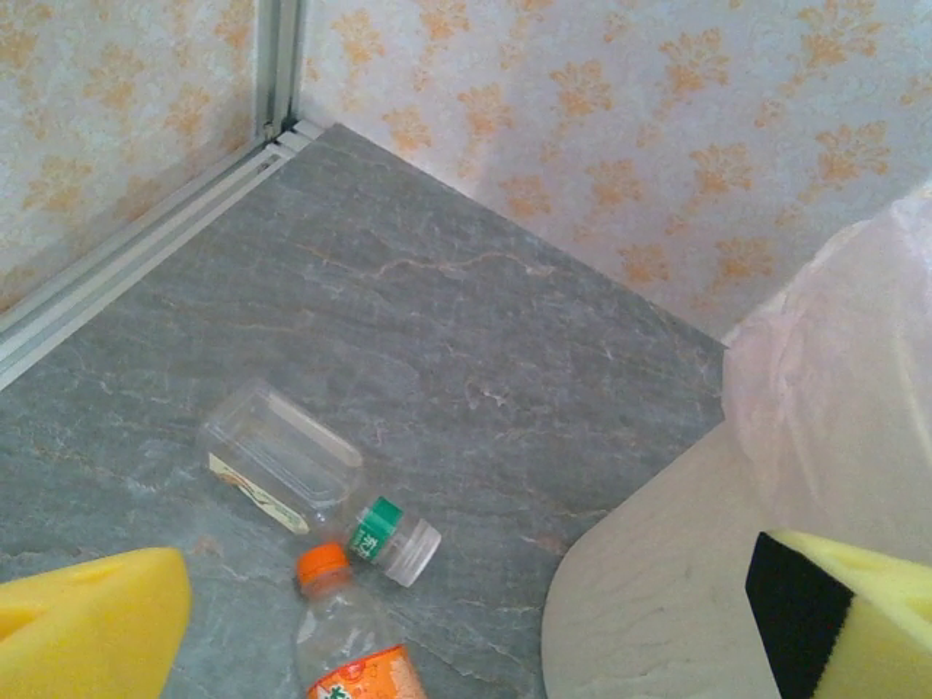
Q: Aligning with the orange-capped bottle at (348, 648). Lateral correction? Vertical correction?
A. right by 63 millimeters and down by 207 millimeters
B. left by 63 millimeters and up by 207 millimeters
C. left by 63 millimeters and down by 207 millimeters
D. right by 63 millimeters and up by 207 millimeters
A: C
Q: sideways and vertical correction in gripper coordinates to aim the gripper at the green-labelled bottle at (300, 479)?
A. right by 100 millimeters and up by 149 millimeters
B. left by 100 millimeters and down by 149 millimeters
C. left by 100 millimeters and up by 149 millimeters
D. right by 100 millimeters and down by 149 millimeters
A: B
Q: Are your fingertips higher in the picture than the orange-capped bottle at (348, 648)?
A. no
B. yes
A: B
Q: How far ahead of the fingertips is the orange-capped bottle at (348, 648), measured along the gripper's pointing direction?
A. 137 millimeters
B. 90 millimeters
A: A
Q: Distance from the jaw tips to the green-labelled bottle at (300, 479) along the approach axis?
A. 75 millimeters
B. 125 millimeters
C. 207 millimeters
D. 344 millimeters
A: C
